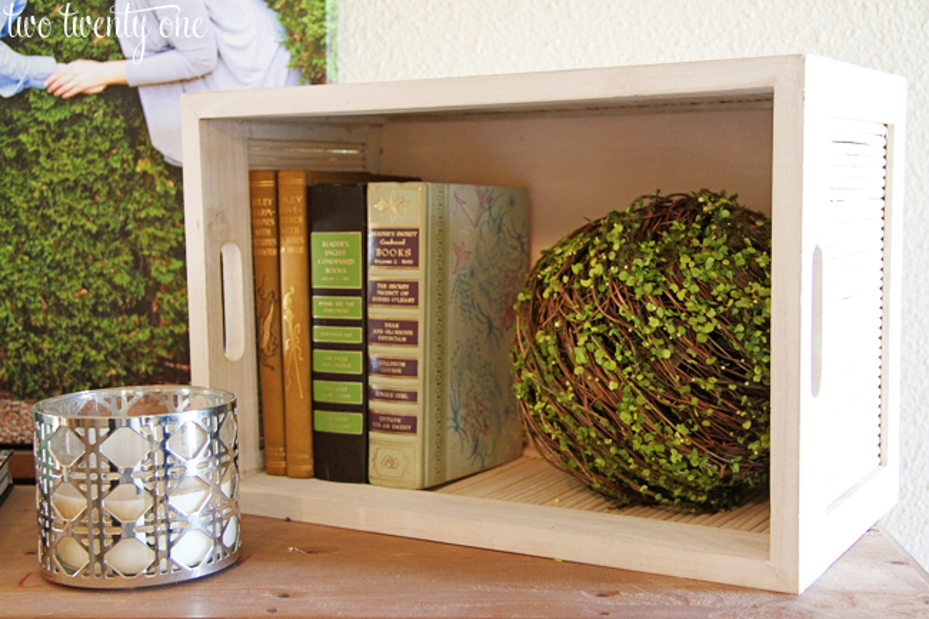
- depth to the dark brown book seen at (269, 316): 104.0 cm
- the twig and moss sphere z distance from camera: 88.5 cm
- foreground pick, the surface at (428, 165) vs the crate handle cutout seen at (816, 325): the crate handle cutout seen at (816, 325)
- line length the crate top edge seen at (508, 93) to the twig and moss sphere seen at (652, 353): 18.3 cm
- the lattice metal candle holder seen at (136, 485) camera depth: 85.1 cm
